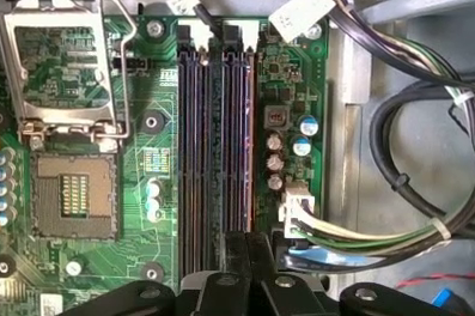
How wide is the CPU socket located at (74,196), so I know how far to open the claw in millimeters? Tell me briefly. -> About 41 millimeters, judging by the image.
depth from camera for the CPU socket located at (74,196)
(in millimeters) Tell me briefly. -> Looks like 229 millimeters.
